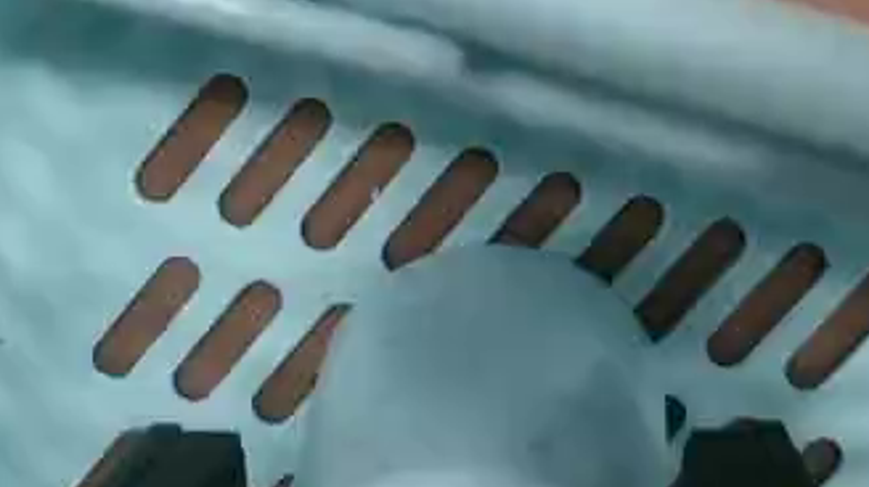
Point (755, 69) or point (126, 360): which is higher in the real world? It's point (755, 69).
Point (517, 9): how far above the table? It's 0.155 metres up.
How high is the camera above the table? The camera is at 0.218 metres.
